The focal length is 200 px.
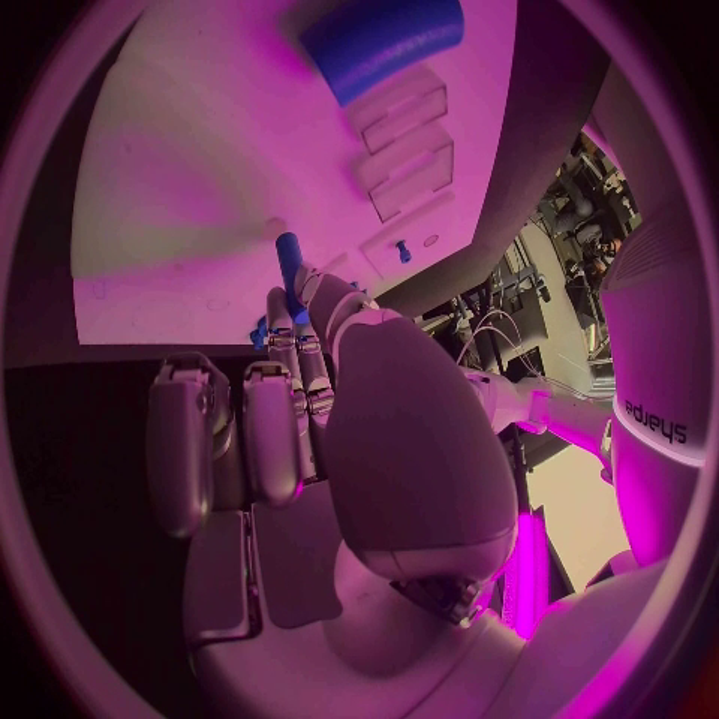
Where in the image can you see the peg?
(288, 265)

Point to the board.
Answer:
(195, 167)

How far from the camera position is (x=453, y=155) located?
0.102 meters

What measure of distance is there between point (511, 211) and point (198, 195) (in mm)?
400

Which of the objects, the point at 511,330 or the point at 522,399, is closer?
the point at 522,399

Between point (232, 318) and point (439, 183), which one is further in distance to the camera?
point (232, 318)

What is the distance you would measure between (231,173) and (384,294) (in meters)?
0.316

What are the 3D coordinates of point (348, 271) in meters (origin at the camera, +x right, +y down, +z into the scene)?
(-0.007, -0.086, 0.241)

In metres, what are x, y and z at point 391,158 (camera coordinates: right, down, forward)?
(0.024, -0.103, 0.104)

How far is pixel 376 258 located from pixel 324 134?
0.150 m

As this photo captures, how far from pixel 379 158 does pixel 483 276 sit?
61.3cm

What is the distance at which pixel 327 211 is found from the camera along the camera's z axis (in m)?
0.147

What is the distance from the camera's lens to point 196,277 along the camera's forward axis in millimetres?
138

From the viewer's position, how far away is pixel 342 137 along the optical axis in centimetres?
9.4

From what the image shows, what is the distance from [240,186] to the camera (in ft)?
0.313

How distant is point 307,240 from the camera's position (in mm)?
168

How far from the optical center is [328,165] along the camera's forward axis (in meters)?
0.110

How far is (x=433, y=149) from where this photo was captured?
9.9 centimetres

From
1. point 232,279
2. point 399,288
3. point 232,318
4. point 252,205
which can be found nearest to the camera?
point 252,205
